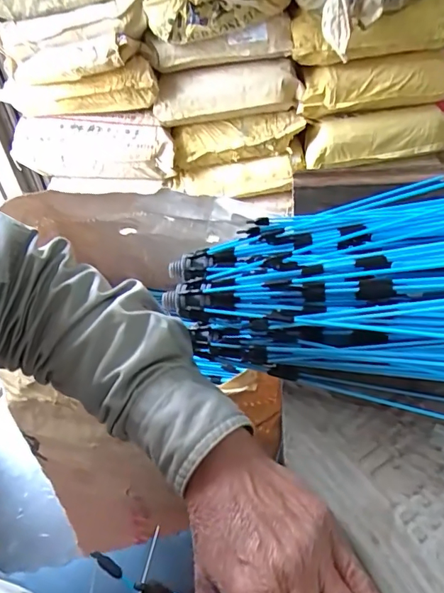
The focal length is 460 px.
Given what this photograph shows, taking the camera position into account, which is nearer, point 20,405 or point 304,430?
point 304,430

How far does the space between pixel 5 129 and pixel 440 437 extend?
1.34m

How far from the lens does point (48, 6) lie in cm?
108.2

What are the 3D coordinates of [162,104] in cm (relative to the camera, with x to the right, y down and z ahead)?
(-15.7, -51.0, 119.3)

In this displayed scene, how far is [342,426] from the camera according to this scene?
12.93 inches

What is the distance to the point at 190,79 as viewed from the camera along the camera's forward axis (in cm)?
119.0

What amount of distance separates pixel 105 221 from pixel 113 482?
1.237ft

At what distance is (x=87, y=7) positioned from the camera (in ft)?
3.50

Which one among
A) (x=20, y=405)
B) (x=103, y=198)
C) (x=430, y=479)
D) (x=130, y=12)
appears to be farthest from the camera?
(x=130, y=12)

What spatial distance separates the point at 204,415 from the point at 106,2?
113.2 centimetres

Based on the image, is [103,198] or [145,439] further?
[103,198]

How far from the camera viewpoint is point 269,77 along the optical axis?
115.6 centimetres

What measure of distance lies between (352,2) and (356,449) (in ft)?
3.44

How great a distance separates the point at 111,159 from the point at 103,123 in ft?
0.33

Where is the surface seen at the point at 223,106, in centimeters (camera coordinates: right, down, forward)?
(0.5, -51.4, 121.2)

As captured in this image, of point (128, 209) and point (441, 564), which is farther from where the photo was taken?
point (128, 209)

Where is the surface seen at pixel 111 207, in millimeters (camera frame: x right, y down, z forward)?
(-164, -134, 685)

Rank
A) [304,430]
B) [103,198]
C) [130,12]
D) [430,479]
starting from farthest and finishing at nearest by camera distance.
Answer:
[130,12], [103,198], [304,430], [430,479]

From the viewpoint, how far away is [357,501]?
11.54 inches

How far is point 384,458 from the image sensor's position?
309 millimetres

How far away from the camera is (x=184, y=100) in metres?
1.20

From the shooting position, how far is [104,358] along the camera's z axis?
31.5 cm

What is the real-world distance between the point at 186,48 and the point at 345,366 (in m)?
1.05
